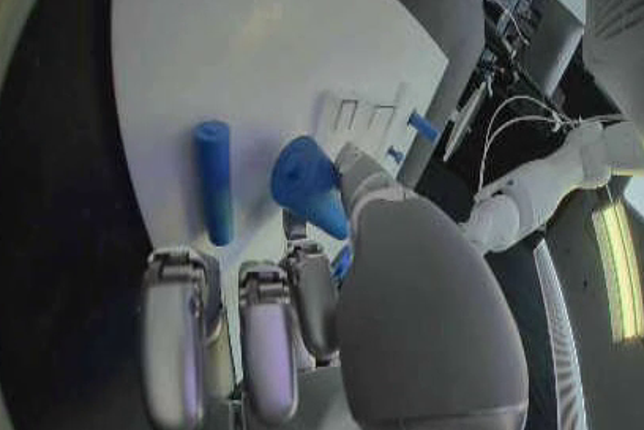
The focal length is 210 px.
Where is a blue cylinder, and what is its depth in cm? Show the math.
Location: (213, 179)
Edge pixels: (210, 120), (216, 245)
Apparent size = sqrt((216 - 210)^2 + (245 - 120)^2) = 125 px
Real size: about 4.8 cm
Depth = focal length * real size / apparent size = 210 * 4.8 / 125 = 8.1 cm
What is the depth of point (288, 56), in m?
0.086
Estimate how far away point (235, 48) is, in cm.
6.4
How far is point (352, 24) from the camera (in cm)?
10.4
